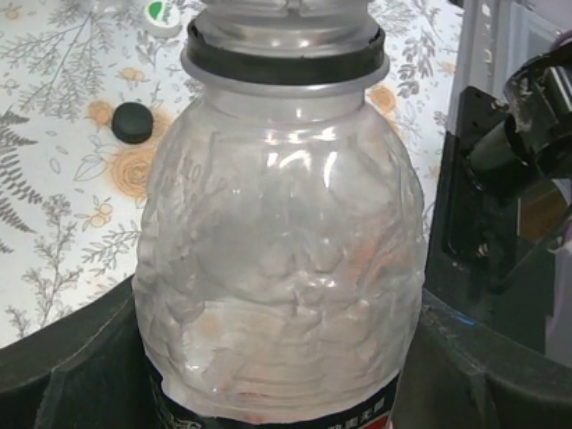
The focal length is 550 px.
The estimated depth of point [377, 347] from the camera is 4 inches.
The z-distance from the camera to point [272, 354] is 3 inches.
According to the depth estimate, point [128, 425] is 4 inches from the camera.
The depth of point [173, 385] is 4 inches.
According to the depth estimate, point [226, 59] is 3 inches from the camera.
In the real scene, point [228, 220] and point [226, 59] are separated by 1 inch, point to point.
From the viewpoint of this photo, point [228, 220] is 3 inches away.
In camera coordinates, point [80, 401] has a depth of 3 inches.
